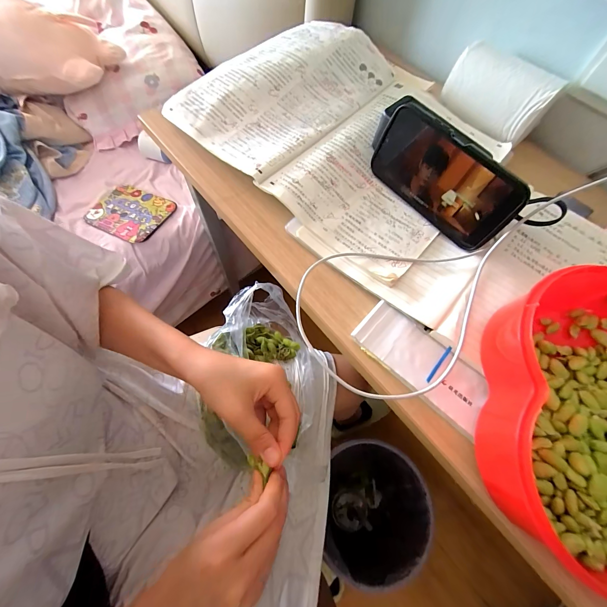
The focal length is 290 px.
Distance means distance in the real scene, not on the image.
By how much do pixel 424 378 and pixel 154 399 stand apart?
1.240 ft

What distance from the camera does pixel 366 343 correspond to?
0.282 meters

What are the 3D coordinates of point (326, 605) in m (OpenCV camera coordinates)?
(0.038, 0.499, 0.474)

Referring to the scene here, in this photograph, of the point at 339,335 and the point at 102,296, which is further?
the point at 102,296

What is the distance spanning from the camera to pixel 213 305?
3.115 feet

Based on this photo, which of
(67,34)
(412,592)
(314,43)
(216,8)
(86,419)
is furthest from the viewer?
(412,592)

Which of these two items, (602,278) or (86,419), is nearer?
(602,278)

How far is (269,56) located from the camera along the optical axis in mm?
416

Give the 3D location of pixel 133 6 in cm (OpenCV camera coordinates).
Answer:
(-46.8, -81.9, 79.0)

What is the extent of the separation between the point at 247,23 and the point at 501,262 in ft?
2.509

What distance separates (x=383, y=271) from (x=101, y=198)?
70.0 centimetres

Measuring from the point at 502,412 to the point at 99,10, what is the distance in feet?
4.238

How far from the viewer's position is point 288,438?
0.257 meters

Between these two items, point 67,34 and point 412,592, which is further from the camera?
point 412,592

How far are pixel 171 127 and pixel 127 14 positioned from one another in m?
0.760

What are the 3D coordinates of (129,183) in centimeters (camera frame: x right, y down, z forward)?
(-42.3, -29.1, 69.8)

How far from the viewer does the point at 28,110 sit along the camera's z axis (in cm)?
68.5

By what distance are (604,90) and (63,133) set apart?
103.6 centimetres

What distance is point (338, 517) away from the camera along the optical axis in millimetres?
742

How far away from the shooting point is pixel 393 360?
276mm

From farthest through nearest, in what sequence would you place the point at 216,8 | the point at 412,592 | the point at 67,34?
the point at 412,592
the point at 216,8
the point at 67,34

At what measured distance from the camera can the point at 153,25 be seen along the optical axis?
782 millimetres

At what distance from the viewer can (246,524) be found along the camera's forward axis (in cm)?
20.9
